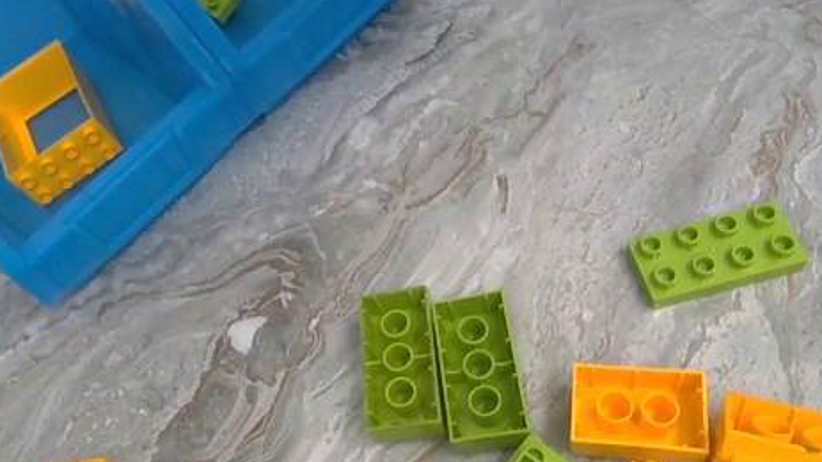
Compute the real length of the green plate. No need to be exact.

6 centimetres.

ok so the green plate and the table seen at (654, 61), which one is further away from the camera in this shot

The table.

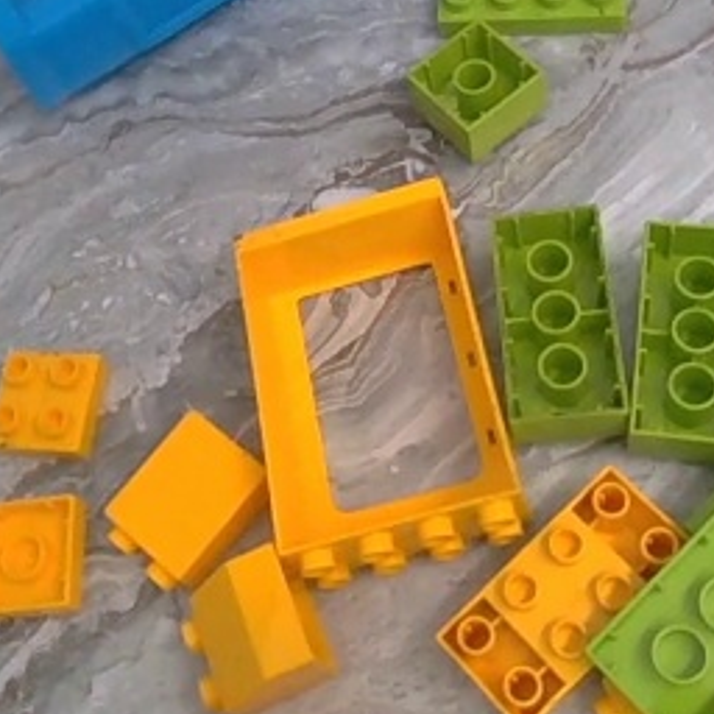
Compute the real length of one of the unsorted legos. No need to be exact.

7 centimetres.

